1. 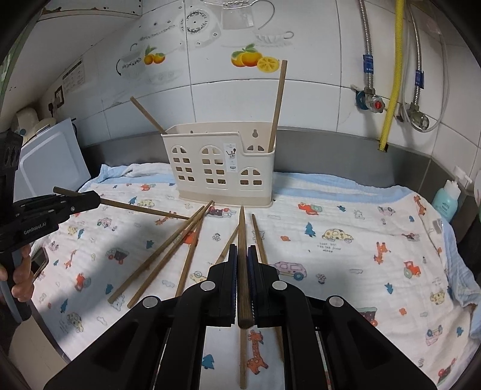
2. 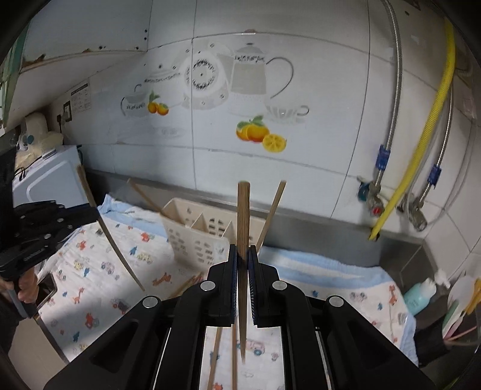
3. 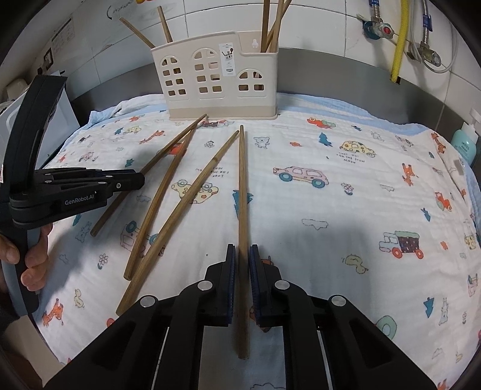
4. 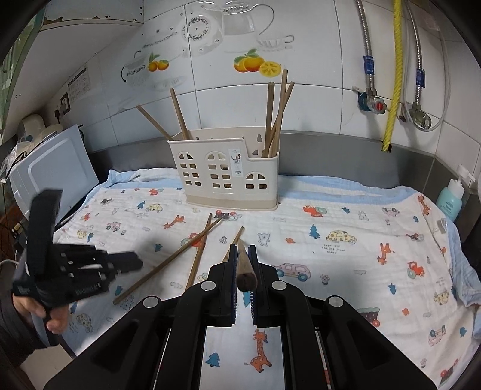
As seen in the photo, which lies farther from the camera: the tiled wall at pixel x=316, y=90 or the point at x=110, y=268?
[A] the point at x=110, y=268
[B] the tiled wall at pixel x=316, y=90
B
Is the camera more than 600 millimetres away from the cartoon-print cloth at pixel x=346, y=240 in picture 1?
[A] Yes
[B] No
B
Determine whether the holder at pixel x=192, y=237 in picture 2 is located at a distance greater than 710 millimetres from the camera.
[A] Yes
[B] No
B
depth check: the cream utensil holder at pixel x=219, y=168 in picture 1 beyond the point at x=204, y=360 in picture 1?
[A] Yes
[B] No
A
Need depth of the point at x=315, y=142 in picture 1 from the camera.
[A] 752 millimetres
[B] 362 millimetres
B
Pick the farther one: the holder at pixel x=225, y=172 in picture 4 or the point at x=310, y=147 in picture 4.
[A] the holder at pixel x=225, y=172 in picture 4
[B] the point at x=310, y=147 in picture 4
B
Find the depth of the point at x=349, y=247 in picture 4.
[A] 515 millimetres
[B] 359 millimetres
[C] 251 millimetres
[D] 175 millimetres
C
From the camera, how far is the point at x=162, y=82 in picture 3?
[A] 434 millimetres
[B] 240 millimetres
B
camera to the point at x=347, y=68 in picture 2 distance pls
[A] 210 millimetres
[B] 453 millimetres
A
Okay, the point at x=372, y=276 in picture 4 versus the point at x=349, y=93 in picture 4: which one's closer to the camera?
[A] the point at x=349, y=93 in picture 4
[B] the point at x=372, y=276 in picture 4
B
